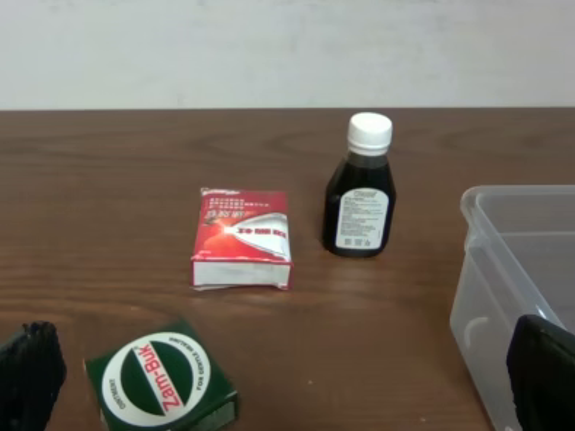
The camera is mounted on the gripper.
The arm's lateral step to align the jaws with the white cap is 6.6cm right.
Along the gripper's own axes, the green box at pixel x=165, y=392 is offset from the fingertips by 5.5cm left, 13.2cm down and 9.6cm forward.
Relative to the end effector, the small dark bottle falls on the right.
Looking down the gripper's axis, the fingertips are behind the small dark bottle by 23.1cm.
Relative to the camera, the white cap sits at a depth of 32.7cm.
